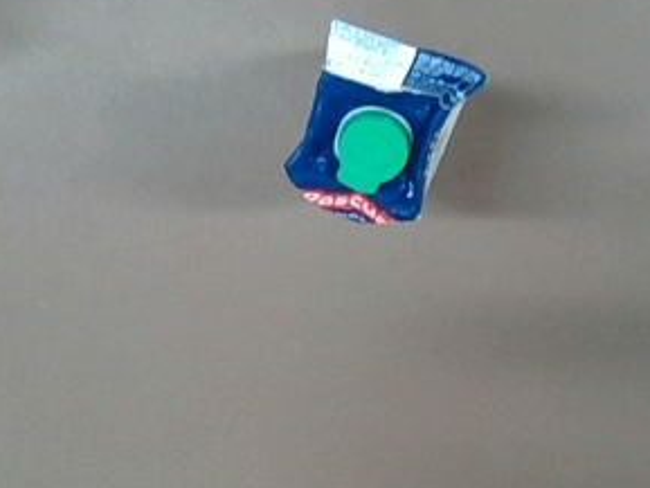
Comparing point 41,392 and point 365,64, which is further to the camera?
point 41,392

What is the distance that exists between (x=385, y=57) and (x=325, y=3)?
194mm

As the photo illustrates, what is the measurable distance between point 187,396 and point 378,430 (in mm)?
130

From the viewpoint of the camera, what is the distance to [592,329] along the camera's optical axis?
55.9 cm

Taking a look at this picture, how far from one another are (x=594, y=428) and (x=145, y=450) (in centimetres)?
30.3

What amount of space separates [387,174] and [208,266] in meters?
0.228

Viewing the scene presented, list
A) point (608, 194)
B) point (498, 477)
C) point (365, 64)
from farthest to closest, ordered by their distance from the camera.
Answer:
1. point (498, 477)
2. point (608, 194)
3. point (365, 64)

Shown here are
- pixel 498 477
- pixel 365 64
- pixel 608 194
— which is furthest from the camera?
pixel 498 477

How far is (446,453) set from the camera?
579 millimetres

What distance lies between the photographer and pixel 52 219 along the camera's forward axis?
571 mm

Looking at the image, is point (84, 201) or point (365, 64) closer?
point (365, 64)

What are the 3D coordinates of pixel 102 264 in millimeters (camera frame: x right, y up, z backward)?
(-145, -13, -574)

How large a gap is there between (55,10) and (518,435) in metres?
0.403

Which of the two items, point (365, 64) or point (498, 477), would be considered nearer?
point (365, 64)

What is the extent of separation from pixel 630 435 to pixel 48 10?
464mm

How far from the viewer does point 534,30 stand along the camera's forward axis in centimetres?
53.1

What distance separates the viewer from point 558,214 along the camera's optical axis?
549mm

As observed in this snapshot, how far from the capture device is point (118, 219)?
56.8cm

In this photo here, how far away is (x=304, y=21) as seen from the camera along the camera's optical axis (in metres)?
0.540

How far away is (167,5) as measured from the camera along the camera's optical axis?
1.785 ft

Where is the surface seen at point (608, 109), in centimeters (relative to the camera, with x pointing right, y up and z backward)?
(17.6, 8.4, -53.6)

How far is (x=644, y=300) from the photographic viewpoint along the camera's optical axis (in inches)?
21.79

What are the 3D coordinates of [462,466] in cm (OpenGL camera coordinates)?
(9.3, -15.0, -58.0)
